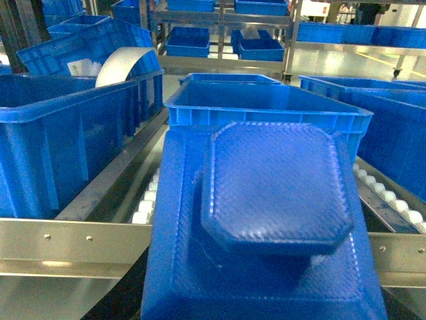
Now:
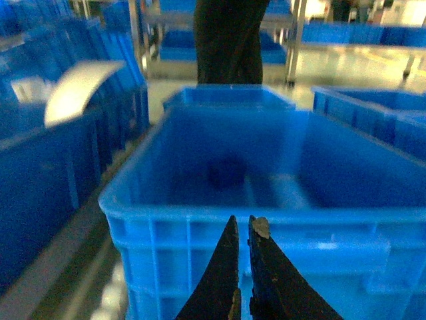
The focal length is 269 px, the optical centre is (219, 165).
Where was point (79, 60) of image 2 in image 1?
[119, 46]
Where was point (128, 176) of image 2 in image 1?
[173, 100]
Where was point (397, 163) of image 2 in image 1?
[334, 106]
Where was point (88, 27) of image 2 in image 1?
[124, 21]
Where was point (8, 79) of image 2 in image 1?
[65, 59]
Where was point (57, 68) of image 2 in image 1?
[102, 52]
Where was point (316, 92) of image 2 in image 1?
[302, 79]
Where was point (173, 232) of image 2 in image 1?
[201, 118]
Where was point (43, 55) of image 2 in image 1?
[93, 41]
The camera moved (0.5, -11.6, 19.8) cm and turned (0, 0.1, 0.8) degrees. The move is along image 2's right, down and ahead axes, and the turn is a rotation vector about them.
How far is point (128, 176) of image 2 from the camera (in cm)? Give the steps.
Match in image 1: (173, 100)
Lens distortion: small
Without the rotation = (173, 100) rotated by (0, -0.1, -0.8) degrees = (172, 101)
Shift in y = 101 - 176 = -75 px
Pixels from centre = 101 - 165 = -64 px
Depth = (focal length * move down - pixels from centre * move ahead) / shift = (269 * (-11.6) - (-64) * 19.8) / (-75) = (-3120.4 - (-1267.2)) / (-75) = -1853.2 / (-75) = 24.7 cm
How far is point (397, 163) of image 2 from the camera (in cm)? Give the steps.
Match in image 1: (334, 106)
Lens distortion: small
Without the rotation = (334, 106) rotated by (0, -0.1, -0.8) degrees = (333, 104)
Shift in x = 333 - 397 = -64 px
Pixels from centre = 333 - 219 = 114 px
Depth = (focal length * move right - pixels from centre * move ahead) / shift = (269 * 0.5 - 114 * 19.8) / (-64) = (134.5 - 2257.2) / (-64) = -2122.7 / (-64) = 33.2 cm
